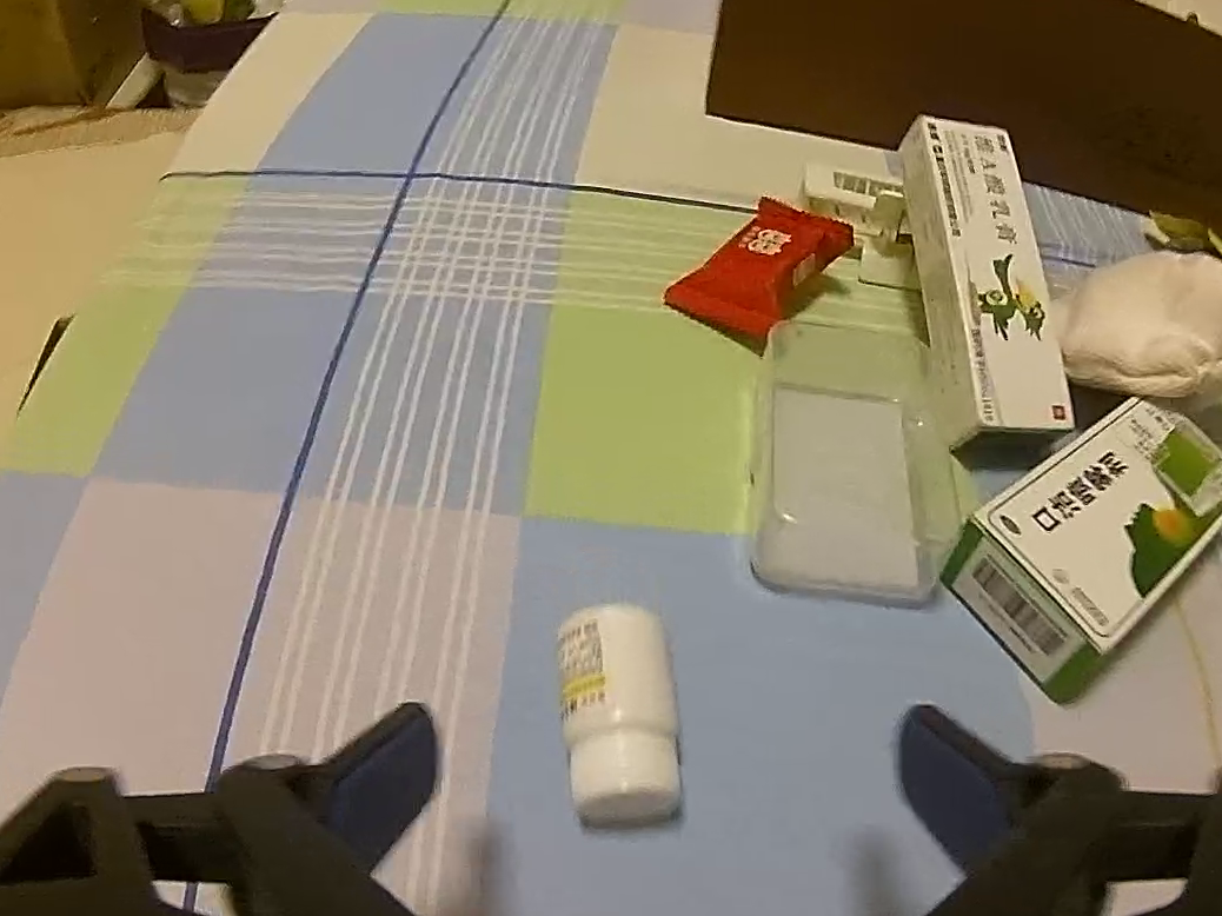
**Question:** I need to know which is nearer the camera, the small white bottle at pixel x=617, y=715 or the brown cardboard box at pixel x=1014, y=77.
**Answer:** Going with the small white bottle.

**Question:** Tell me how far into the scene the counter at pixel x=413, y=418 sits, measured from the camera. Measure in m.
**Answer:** 0.273 meters, roughly.

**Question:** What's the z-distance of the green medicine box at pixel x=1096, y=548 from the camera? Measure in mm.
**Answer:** 235 millimeters.

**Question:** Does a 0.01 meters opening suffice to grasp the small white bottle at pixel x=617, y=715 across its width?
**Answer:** No.

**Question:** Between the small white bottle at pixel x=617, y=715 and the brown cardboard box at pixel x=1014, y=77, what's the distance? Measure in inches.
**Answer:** roughly 13.8 inches

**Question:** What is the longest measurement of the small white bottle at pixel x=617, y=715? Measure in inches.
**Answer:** That's around 2.1 inches.

